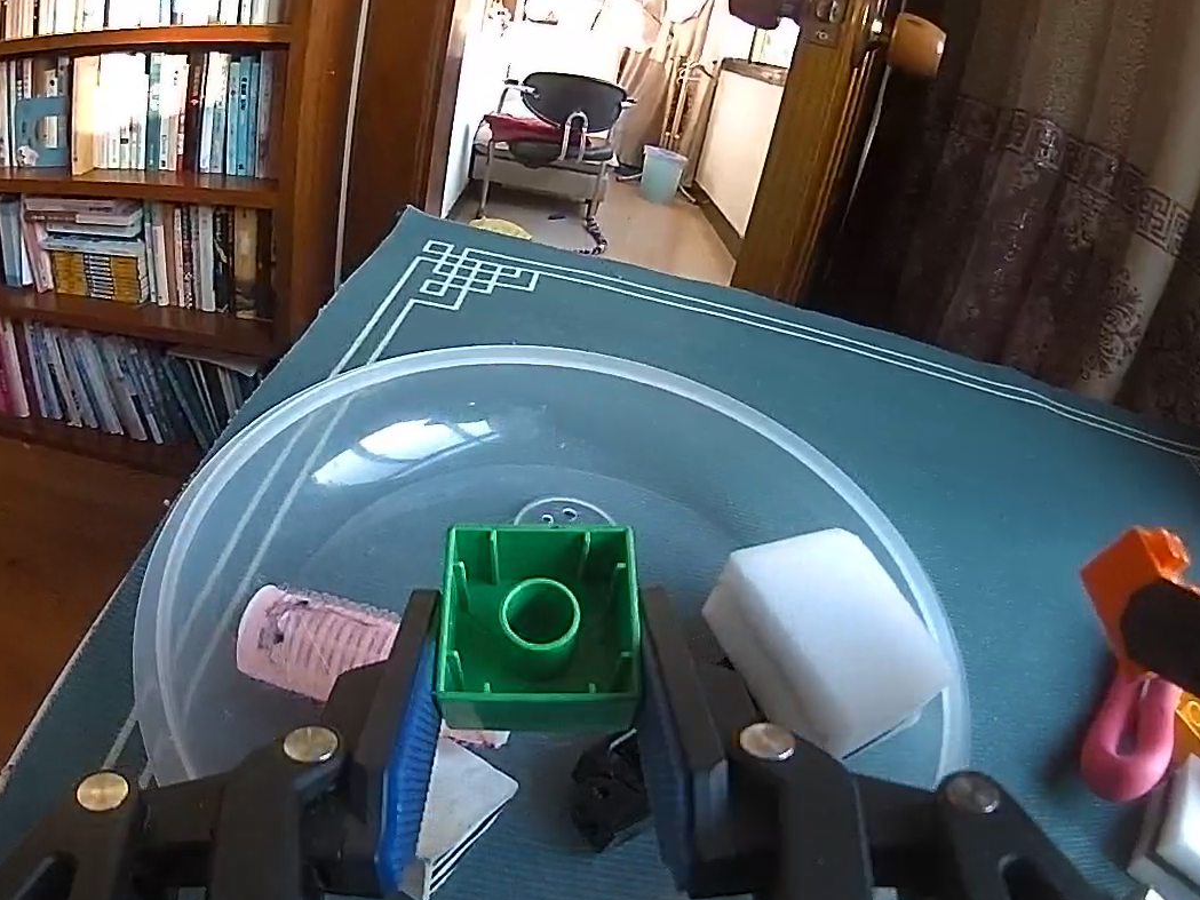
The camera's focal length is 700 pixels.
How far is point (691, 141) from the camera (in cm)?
374.2
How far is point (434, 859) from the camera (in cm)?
11.2
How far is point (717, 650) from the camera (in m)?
0.20
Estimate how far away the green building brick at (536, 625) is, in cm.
11.8
